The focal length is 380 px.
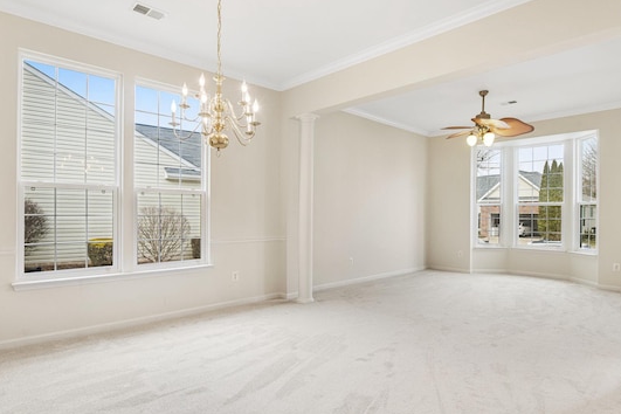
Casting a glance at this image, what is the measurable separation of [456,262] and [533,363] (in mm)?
5055

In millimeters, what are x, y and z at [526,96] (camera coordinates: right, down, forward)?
(3243, -1655, 5653)

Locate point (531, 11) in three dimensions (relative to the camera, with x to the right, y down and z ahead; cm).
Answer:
(179, -158, 305)

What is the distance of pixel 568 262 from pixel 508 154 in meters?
2.37

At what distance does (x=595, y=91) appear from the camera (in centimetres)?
549

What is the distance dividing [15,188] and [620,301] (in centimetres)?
737

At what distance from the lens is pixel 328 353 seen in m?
3.23

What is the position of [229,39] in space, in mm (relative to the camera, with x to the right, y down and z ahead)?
(-844, -1754, 3955)

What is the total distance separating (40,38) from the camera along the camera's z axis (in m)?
3.51

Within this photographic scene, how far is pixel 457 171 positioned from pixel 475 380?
236 inches

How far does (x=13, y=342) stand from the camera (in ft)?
10.9

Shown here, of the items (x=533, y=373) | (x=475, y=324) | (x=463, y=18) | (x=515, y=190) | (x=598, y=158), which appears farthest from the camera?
(x=515, y=190)

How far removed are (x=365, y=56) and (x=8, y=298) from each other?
420cm

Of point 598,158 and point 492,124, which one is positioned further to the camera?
point 598,158

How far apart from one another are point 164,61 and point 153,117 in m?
0.65

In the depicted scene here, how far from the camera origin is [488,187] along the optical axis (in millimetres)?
8013

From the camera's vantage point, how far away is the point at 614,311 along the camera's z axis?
4.69 m

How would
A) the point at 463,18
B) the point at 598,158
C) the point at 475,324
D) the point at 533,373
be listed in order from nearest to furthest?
the point at 533,373 → the point at 463,18 → the point at 475,324 → the point at 598,158

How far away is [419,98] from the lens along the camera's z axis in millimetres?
5816

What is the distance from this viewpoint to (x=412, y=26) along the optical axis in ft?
11.9

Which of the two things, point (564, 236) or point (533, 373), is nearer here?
point (533, 373)

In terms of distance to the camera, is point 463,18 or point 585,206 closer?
point 463,18

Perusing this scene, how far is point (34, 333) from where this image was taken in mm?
3423
